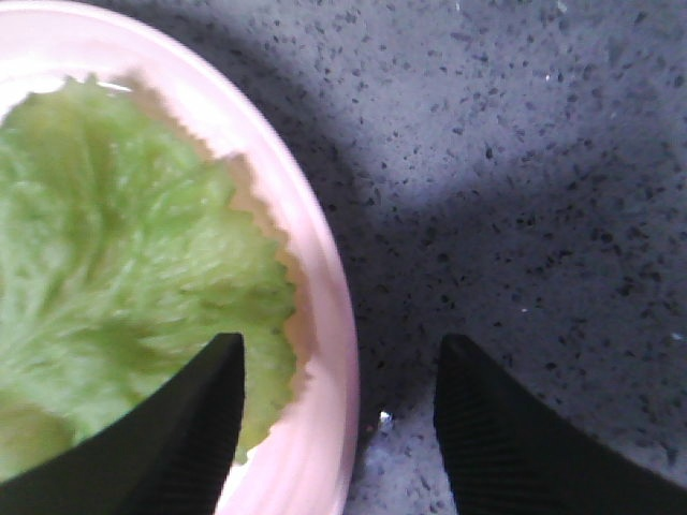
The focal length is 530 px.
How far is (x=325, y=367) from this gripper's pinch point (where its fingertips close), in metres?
0.018

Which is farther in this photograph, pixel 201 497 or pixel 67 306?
pixel 67 306

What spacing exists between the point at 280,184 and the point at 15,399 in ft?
0.315

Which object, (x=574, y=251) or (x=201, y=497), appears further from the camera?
(x=574, y=251)

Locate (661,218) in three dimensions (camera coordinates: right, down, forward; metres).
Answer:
(0.081, -0.006, 0.135)

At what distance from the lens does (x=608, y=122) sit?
0.454 feet

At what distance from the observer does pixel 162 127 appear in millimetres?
146

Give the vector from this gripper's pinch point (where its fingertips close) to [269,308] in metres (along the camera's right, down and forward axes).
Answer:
(-0.020, -0.012, 0.021)

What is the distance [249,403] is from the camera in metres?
0.140

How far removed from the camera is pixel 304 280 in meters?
0.138

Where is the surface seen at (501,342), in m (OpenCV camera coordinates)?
(0.043, 0.027, 0.144)

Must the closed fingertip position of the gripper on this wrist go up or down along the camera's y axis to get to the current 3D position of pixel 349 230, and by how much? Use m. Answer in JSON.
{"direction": "up", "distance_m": 0.033}

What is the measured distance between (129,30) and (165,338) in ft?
0.271

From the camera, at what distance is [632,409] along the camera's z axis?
0.137 m

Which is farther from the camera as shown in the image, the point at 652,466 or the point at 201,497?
the point at 652,466

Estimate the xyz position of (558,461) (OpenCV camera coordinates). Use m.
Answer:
(0.028, 0.029, 0.071)

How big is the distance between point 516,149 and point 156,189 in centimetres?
9.8

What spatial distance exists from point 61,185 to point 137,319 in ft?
0.136

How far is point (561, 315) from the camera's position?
14.0 cm

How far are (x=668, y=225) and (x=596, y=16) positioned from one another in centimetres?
5.7

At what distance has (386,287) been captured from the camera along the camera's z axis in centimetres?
15.0

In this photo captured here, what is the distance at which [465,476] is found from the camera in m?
0.100

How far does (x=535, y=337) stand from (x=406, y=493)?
5.6cm

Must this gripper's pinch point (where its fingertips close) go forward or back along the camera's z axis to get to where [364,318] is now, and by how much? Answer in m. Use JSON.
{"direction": "forward", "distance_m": 0.031}

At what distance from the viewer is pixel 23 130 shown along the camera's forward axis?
14.3cm
